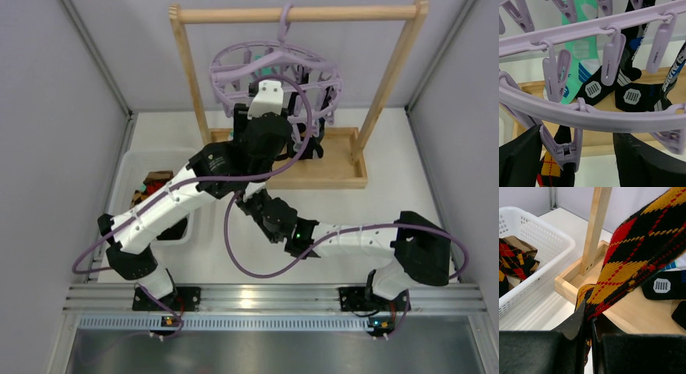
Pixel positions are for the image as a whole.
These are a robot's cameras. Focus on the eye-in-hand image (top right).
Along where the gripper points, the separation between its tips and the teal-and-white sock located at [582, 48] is 31.9 centimetres.
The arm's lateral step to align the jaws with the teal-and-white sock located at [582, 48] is 1.4 centimetres to the right.
